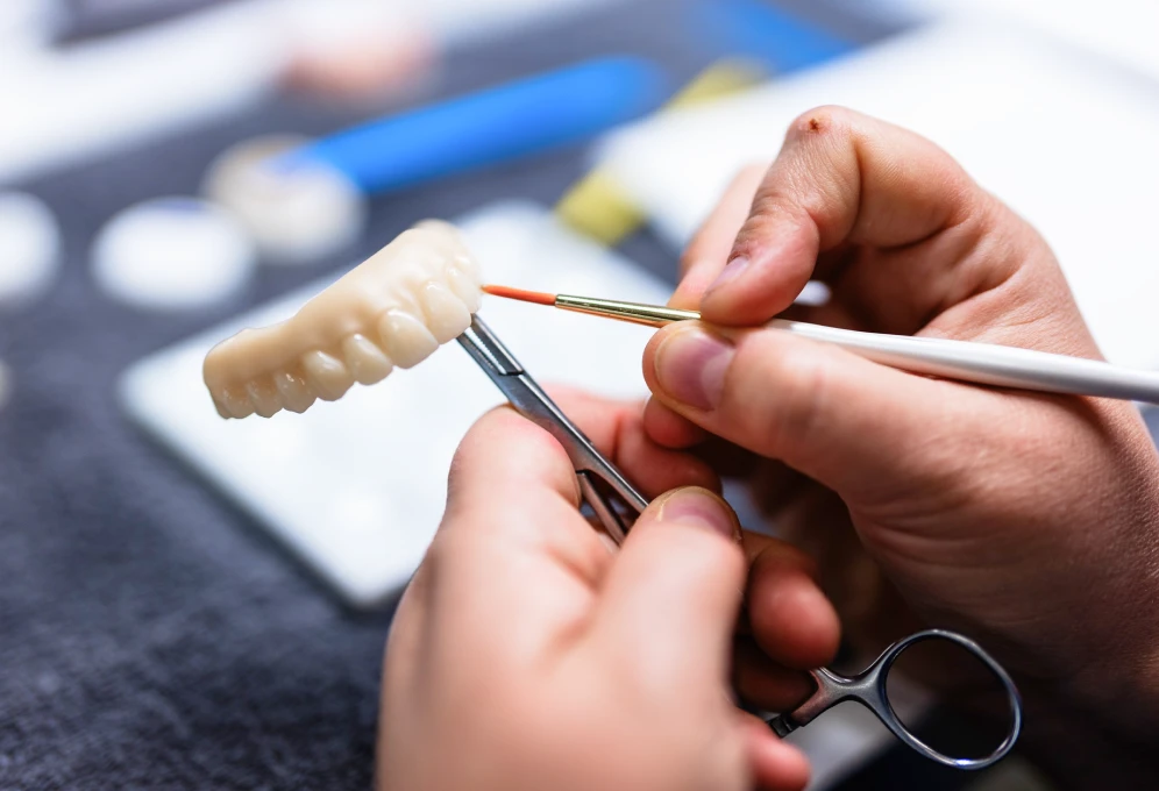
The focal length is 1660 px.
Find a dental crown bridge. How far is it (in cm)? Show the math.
Location: (352, 328)
Endpoints: (214, 403), (475, 261)
Size in pixels = √((475 − 214)² + (403 − 261)²) = 297 px
Actual size ≈ 5.3 cm
Depth = focal length × actual size / size in pixels = 1660 × 5.3 / 297 = 29.6 cm
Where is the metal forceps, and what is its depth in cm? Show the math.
Location: (635, 501)
Endpoints: (459, 339), (994, 762)
Size in pixels = √((994 − 459)² + (762 − 339)²) = 682 px
Actual size ≈ 12.6 cm
Depth = focal length × actual size / size in pixels = 1660 × 12.6 / 682 = 30.7 cm
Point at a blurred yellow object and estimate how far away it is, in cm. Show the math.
Location: (609, 197)
Endpoints: (576, 229), (741, 62)
Size in pixels = √((741 − 576)² + (229 − 62)²) = 235 px
Actual size ≈ 6.5 cm
Depth = focal length × actual size / size in pixels = 1660 × 6.5 / 235 = 45.9 cm
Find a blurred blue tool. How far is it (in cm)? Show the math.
Location: (492, 122)
Endpoints: (293, 157), (667, 80)
Size in pixels = √((667 − 293)² + (157 − 80)²) = 382 px
Actual size ≈ 11.1 cm
Depth = focal length × actual size / size in pixels = 1660 × 11.1 / 382 = 48.2 cm
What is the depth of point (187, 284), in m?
0.43
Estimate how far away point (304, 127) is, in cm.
49.8
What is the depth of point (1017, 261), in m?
0.32
